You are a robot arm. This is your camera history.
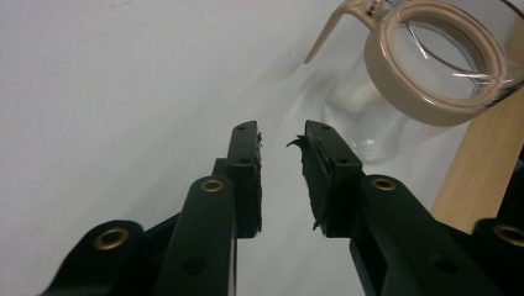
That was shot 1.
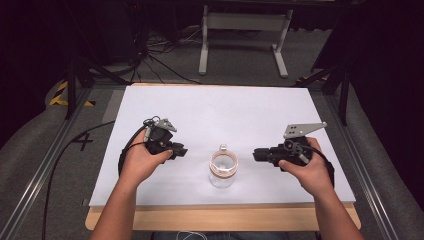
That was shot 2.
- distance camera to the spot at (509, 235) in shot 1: 64 millimetres
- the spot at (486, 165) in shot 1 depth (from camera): 256 millimetres
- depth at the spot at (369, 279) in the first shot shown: 68 millimetres
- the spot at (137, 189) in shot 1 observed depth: 187 millimetres
